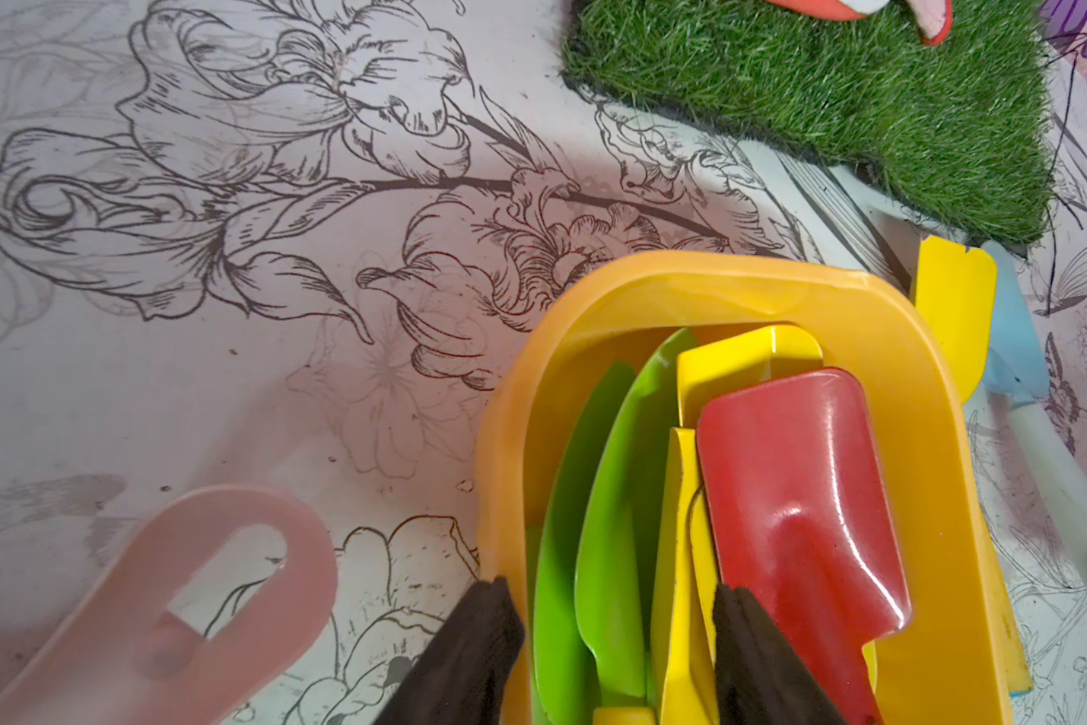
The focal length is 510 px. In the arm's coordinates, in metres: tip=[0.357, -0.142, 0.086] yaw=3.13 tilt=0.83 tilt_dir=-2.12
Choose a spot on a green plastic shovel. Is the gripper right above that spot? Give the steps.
Green plastic shovel: pixel (603, 478)
Spot straight below the gripper: (567, 585)
Error right in the image ≈ 0.007 m
Error up in the image ≈ 0.022 m
Image right, in the arm's axes = (cos(yaw), sin(yaw)) = (cos(3.13), sin(3.13)) = (-1.000, 0.012)
Image up, in the arm's axes = (-sin(yaw), cos(yaw)) = (-0.012, -1.000)
Move = error right * image right + error up * image up = 0.007 * (-1.000, 0.012) + 0.022 * (-0.012, -1.000) = (-0.007, -0.022) m
New position = tip + move = (0.357, -0.142) + (-0.007, -0.022) = (0.350, -0.164) m
Length of the move = sqrt((-0.007)^2 + (-0.022)^2) = 0.023 m
Lined up (within 0.02 m)? 0.023 >= 0.02, so no
